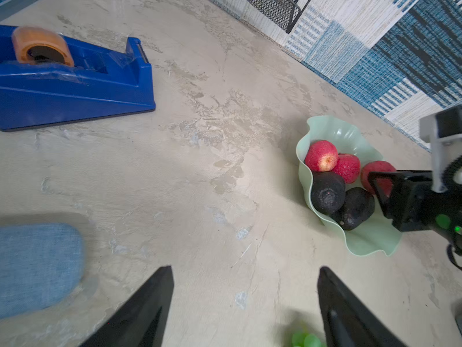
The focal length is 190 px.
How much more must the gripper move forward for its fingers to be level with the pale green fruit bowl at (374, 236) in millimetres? 165
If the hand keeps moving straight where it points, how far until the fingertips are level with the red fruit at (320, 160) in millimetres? 230
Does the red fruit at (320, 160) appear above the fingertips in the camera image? yes
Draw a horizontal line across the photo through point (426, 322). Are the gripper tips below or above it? above
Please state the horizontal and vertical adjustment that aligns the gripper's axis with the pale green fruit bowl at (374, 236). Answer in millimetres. right: 210, then down: 141
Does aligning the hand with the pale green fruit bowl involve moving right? yes
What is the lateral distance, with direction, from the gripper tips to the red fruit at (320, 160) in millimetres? right: 132
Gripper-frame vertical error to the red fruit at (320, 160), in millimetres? down: 47
